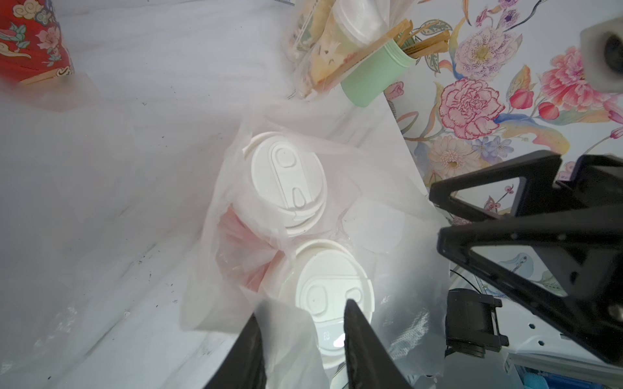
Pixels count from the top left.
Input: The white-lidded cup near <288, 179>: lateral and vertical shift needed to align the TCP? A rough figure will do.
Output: left by 16 mm, then up by 15 mm
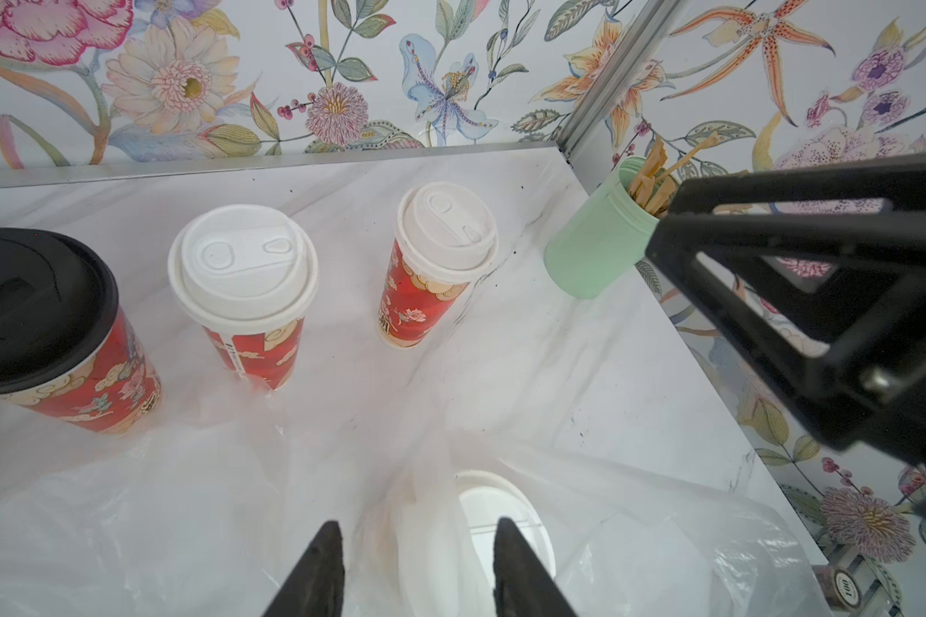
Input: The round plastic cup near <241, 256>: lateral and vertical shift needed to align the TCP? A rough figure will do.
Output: left by 111 mm, then up by 20 mm
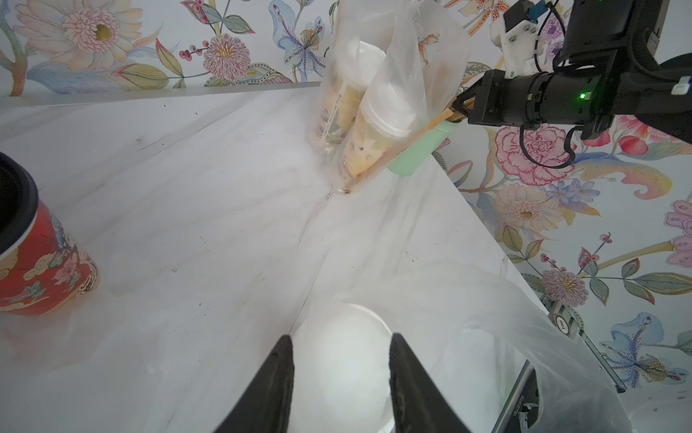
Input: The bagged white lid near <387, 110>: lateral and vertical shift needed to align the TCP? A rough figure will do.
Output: right by 58 mm, then up by 55 mm
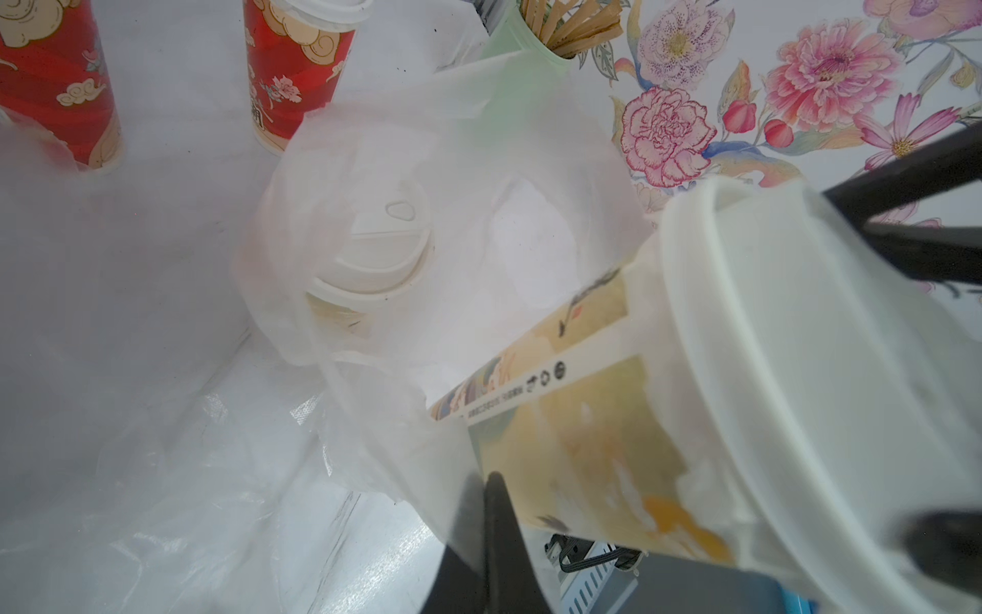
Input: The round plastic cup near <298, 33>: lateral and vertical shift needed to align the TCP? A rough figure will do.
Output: left by 129 mm, then up by 134 mm
